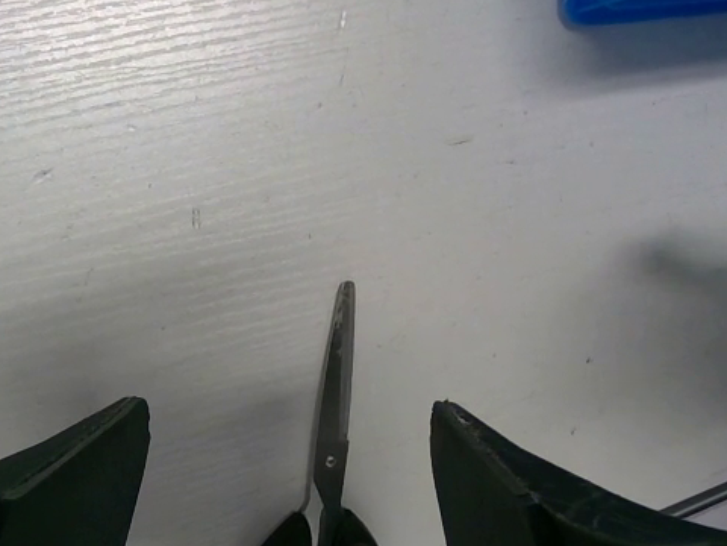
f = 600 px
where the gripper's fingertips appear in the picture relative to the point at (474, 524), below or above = Above
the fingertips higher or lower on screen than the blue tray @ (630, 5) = Lower
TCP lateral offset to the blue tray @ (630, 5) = Right: 118 mm
